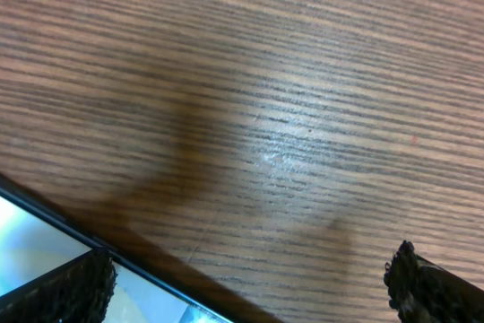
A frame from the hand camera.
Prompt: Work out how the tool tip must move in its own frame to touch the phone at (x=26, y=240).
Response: 8.3 centimetres left, 0.1 centimetres up, 1.0 centimetres forward.

